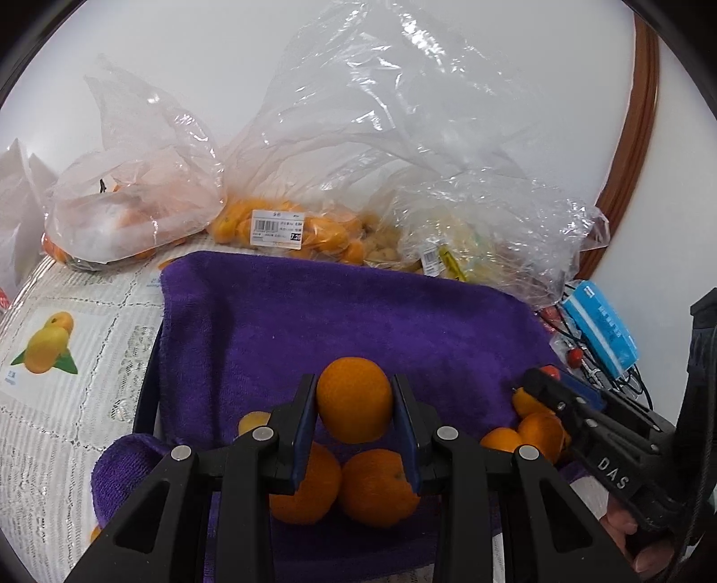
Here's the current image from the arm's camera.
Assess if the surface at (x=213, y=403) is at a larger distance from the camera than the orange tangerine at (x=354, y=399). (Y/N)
Y
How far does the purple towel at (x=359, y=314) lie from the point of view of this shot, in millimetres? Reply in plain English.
From the lens, the purple towel at (x=359, y=314) is about 233 millimetres away.
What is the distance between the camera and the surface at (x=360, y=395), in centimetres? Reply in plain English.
The camera sees the surface at (x=360, y=395) at a depth of 9.7 centimetres.
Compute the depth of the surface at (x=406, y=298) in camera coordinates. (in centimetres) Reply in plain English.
The surface at (x=406, y=298) appears at a camera distance of 24.8 centimetres.
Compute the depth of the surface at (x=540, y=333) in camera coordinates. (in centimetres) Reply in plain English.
The camera sees the surface at (x=540, y=333) at a depth of 24.4 centimetres.
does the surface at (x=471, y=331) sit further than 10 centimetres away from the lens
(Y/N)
Y
